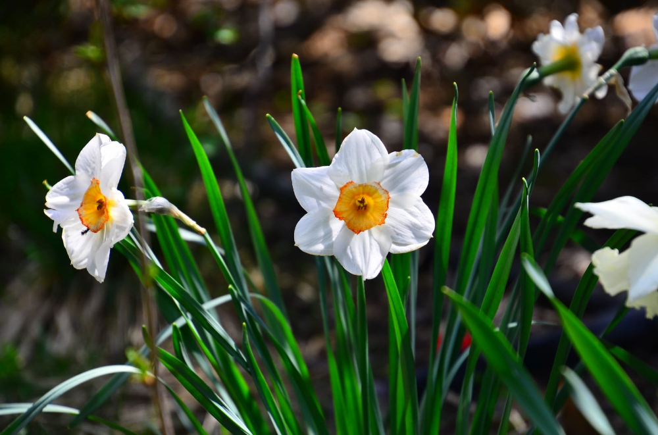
From the camera's viewpoint, the closer of the narrow grass-like leaf at 485,193 and the spot at pixel 90,176 is the spot at pixel 90,176.
From the look of it, the white petal at 358,159 is 35.2 cm from the camera.
The narrow grass-like leaf at 485,193 lies at a distance from the white petal at 358,159 of about 9.4 cm.
Between the spot at pixel 562,29 and the spot at pixel 365,142, the more distant from the lens is the spot at pixel 562,29.
From the lens, the spot at pixel 546,47 is about 49.9 cm away.
Straight-line distance, the spot at pixel 365,142 to the spot at pixel 562,29: 20.5 cm.
The spot at pixel 90,176 and the spot at pixel 546,47 sit about 30.0 cm from each other.
